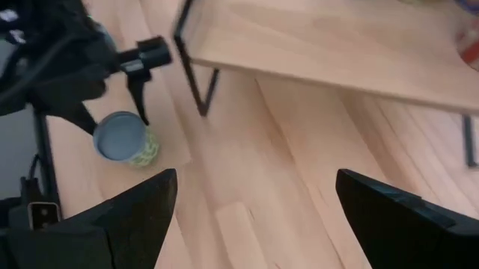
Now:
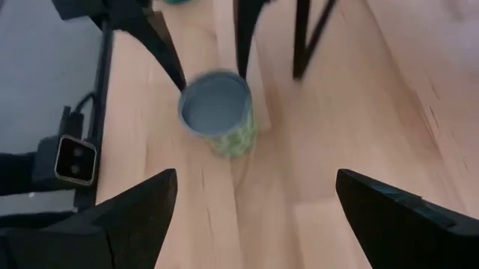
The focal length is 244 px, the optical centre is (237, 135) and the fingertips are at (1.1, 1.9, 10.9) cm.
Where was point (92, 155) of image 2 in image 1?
[55, 209]
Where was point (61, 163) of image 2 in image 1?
[35, 224]
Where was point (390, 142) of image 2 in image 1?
[266, 157]
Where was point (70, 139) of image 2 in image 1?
[36, 203]
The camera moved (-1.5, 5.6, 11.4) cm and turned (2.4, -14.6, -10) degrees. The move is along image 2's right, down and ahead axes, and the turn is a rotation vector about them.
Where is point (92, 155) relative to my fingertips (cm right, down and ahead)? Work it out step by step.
Same point in image 1: (55, 209)
Lens distortion: small
Without the rotation = (55, 209) rotated by (-2.4, 14.6, 10) degrees = (127, 185)
Shift in x = 127 - 92 = 35 px
Pixels from centre = 127 - 237 = -110 px
Depth = (focal length · move right - pixels from centre · move ahead) / shift = (244 · (-1.5) - (-110) · 11.4) / 35 = (-366 - (-1254)) / 35 = 888 / 35 = 25.4 cm
Right of the camera ≈ -15.3 cm
Down from the camera ≈ 2.1 cm
From the fingertips = (right, down, depth) - fingertips = (-15.3, 2.1, 25.4) - (1.1, 1.9, 10.9) = (-16.4, 0.2, 14.5) cm
Would closing now pinch that exact spot? no
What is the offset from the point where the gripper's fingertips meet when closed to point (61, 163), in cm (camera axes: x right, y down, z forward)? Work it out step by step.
Same point in image 1: (35, 224)
Lens distortion: small
Without the rotation = (35, 224) rotated by (-2.4, 14.6, 10) degrees = (111, 194)
Shift in x = 111 - 61 = 50 px
Pixels from centre = 111 - 237 = -126 px
Depth = (focal length · move right - pixels from centre · move ahead) / shift = (244 · (-1.5) - (-126) · 11.4) / 50 = (-366 - (-1436.4)) / 50 = 1070.4 / 50 = 21.4 cm
Right of the camera ≈ -15.6 cm
Down from the camera ≈ 2.4 cm
From the fingertips = (right, down, depth) - fingertips = (-15.6, 2.4, 21.4) - (1.1, 1.9, 10.9) = (-16.7, 0.5, 10.5) cm
Would closing now pinch that exact spot? no
